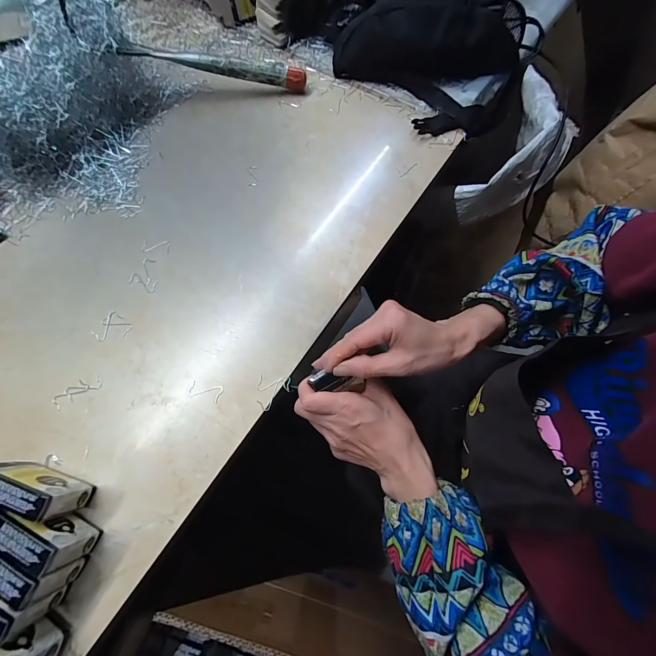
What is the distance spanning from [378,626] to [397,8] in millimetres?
851

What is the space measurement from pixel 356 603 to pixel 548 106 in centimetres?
81.2

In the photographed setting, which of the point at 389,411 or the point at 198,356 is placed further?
the point at 198,356

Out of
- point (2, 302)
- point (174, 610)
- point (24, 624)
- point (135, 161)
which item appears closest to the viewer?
point (24, 624)

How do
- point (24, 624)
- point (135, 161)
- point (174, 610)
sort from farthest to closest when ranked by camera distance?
point (135, 161) > point (174, 610) > point (24, 624)

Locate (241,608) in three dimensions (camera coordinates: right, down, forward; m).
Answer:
(-0.096, 0.311, 0.352)

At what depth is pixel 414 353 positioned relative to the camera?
0.928 feet

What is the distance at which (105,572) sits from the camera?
0.933ft

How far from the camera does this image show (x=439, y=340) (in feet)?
0.949

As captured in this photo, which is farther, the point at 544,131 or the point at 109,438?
the point at 544,131

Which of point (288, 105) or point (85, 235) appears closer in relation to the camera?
point (85, 235)

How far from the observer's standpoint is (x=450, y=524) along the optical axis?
0.885 ft

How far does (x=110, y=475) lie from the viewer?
0.310 meters

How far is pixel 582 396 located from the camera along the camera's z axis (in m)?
0.272

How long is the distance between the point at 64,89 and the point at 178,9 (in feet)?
1.127

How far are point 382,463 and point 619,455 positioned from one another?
0.566 ft

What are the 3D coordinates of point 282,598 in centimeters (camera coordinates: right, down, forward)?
(-5.8, 34.7, 40.7)

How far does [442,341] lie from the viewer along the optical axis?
0.291 meters

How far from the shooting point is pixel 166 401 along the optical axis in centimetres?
33.3

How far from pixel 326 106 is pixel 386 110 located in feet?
0.304

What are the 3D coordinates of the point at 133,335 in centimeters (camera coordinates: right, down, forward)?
(-22.1, 0.9, 36.0)

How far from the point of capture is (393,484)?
0.981 feet

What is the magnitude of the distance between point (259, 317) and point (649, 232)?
384mm
